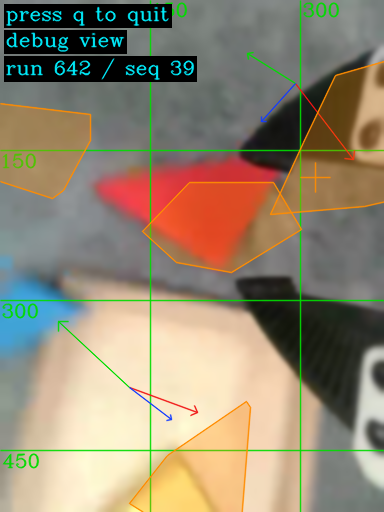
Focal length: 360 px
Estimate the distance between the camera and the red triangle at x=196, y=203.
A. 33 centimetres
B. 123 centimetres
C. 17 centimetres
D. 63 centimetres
C
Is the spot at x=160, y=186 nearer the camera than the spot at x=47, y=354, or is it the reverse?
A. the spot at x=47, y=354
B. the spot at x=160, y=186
A
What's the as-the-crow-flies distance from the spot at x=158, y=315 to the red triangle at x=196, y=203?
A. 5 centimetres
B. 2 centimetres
A
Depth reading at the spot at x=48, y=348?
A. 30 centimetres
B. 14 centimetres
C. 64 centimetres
B
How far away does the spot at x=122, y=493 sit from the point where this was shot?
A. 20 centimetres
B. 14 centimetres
B
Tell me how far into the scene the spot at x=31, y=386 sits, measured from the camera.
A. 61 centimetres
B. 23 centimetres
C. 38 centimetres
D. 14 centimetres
D
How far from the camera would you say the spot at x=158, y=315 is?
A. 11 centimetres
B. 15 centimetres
B
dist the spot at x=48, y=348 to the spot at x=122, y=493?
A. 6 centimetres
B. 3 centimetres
A
